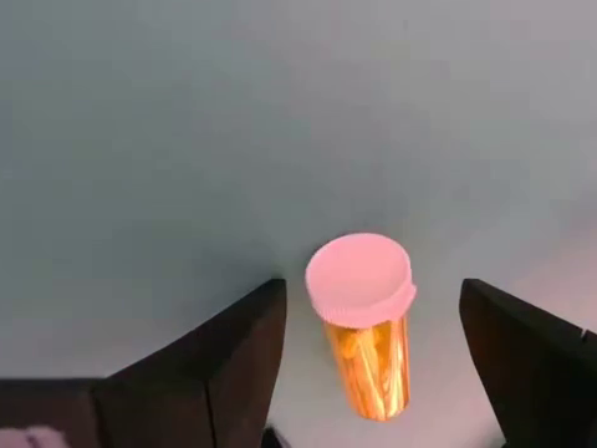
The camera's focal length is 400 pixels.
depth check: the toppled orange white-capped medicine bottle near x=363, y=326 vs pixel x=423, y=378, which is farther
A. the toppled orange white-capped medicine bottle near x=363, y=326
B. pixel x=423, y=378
B
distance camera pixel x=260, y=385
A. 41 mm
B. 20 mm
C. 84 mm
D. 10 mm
C
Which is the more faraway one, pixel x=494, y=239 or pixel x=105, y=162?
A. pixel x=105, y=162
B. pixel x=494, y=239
B
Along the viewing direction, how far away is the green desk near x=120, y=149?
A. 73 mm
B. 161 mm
A
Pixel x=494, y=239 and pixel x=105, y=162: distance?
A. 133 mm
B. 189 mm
A
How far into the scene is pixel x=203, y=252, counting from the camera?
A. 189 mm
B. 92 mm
B
